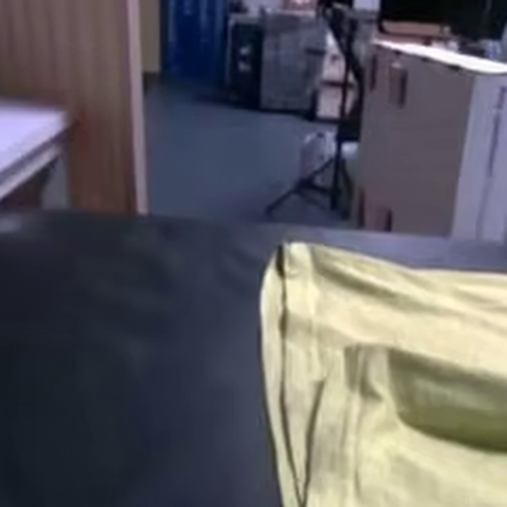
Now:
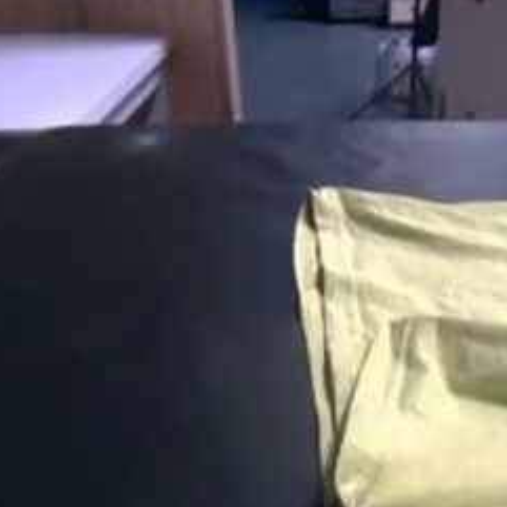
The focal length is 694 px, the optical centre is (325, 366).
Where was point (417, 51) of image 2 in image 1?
[341, 146]
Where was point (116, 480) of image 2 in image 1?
out of view
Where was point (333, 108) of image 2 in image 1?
[255, 193]
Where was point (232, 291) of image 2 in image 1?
[59, 448]
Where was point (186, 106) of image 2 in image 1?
[86, 186]
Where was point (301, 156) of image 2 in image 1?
[188, 261]
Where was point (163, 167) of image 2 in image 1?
[16, 261]
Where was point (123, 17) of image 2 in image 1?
[26, 84]
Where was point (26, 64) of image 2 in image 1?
out of view
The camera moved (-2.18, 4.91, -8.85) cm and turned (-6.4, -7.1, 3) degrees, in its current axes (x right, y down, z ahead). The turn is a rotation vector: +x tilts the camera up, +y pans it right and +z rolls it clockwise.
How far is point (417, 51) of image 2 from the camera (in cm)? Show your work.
Same point in image 1: (341, 146)
Lens distortion: small
Without the rotation = (341, 146) rotated by (6.4, 7.1, -3) degrees = (416, 52)
Parallax in x = 416 − 417 = -1 px, too small to triangulate
Estimated depth ≈ 347.8 cm
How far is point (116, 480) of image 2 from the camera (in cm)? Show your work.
Same point in image 1: out of view, so can't triangulate
Estimated depth ≈ 27.1 cm
